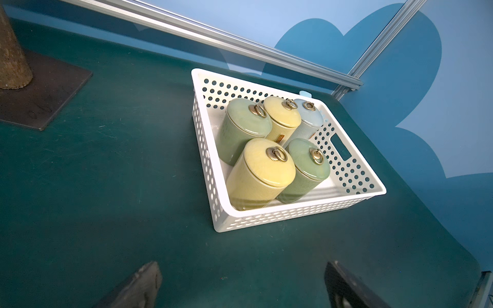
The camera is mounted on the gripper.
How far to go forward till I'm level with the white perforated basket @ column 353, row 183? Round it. 25 cm
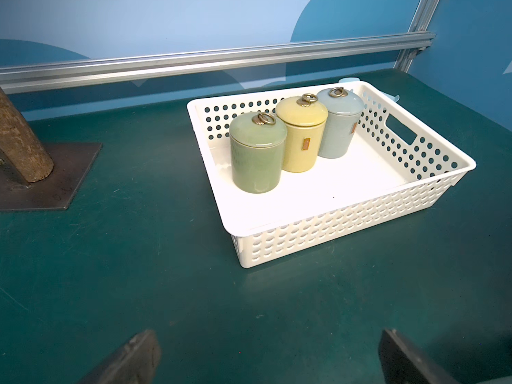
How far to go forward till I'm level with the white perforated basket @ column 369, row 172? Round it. 31 cm
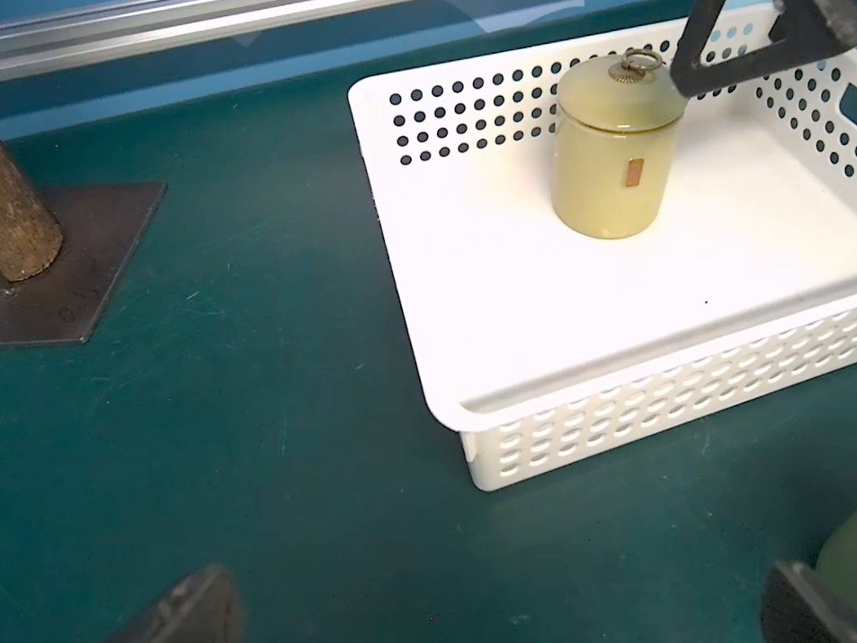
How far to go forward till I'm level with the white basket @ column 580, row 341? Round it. 20 cm
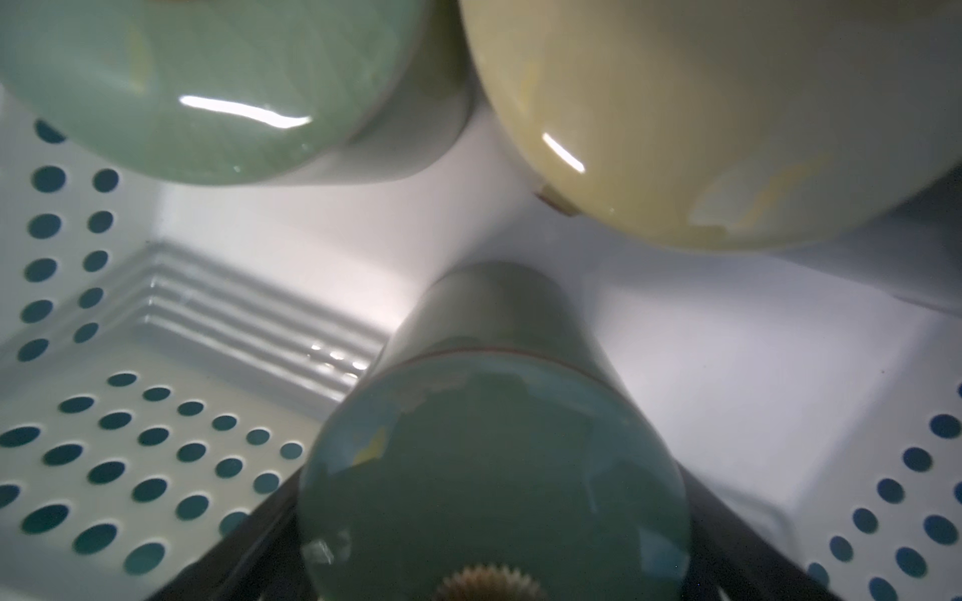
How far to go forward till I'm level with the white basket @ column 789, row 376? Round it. 5 cm
